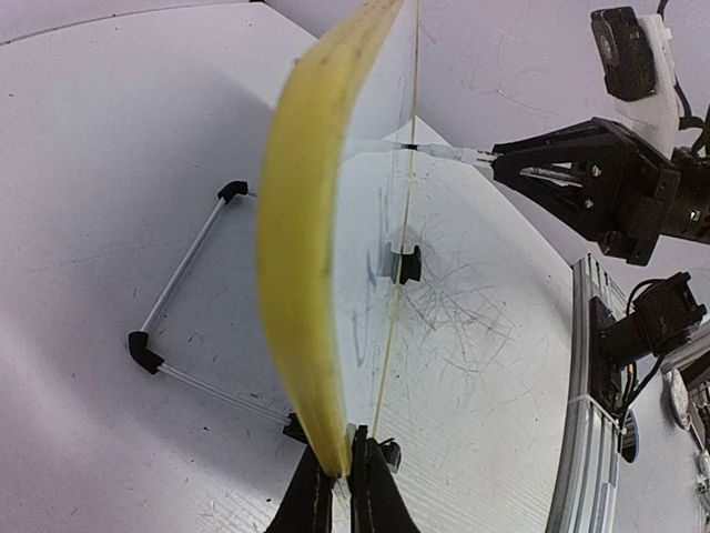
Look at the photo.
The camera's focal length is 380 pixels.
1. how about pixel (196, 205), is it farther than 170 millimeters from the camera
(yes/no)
Yes
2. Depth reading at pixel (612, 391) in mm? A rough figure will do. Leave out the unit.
379
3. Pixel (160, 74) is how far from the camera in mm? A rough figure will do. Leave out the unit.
320
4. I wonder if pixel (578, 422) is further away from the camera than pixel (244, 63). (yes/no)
No
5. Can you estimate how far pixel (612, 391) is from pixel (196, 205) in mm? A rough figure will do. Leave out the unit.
510
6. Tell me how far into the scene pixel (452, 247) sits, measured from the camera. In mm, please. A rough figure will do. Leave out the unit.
396
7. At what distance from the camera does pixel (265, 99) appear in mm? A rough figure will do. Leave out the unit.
379
